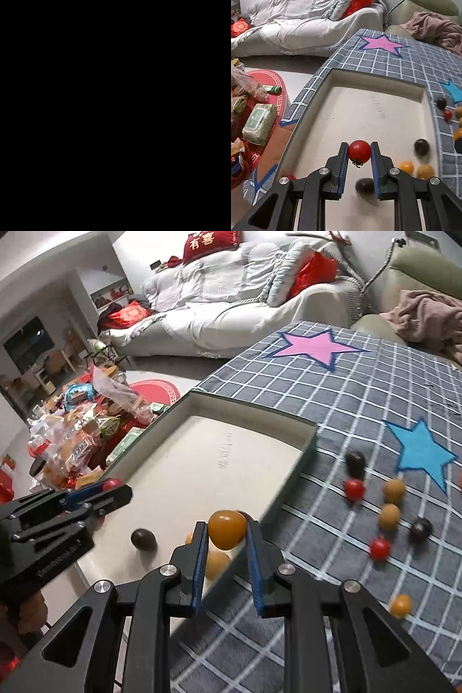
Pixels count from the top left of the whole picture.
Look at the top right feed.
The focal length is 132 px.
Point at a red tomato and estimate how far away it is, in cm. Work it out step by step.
Location: (359, 151)
Endpoints: (351, 142), (367, 161)
Size in pixels = sqrt((367 - 351)**2 + (161 - 142)**2) = 25 px
True size ~ 2.1 cm
Distance = focal length * true size / size in pixels = 132 * 2.1 / 25 = 11.1 cm
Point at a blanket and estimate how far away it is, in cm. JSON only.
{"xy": [439, 27], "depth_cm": 72.2}
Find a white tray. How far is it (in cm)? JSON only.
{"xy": [375, 103], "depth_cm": 25.7}
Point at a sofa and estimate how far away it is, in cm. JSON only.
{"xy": [316, 19], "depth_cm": 100.7}
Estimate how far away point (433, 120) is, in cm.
20.2
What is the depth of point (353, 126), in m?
0.220
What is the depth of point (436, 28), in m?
0.727
